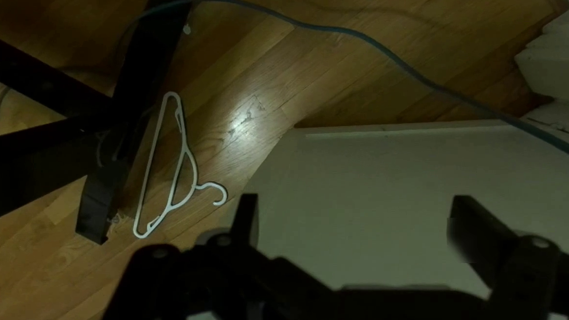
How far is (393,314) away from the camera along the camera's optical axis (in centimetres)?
8.6

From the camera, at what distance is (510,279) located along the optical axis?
90 millimetres

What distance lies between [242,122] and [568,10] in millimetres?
696

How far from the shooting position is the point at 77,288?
3.611 feet

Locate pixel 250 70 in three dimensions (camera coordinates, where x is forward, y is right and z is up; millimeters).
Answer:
(820, -78, 203)

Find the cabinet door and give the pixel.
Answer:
(384, 173)

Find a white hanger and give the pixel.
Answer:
(184, 150)

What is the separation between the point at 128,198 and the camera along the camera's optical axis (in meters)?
0.97

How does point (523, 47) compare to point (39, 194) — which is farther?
point (523, 47)

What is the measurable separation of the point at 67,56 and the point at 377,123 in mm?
759

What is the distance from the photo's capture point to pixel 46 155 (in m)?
0.52

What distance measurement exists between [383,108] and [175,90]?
0.49 metres

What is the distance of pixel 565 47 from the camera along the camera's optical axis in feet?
1.90

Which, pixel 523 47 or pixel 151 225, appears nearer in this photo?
pixel 523 47

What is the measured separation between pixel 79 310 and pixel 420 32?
125.1 centimetres

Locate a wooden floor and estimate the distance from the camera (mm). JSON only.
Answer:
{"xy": [244, 105], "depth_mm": 846}

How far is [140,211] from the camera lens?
0.98 metres

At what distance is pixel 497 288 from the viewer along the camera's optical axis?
8.7 cm

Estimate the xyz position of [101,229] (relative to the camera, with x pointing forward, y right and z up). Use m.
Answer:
(0.854, -0.437, -0.167)
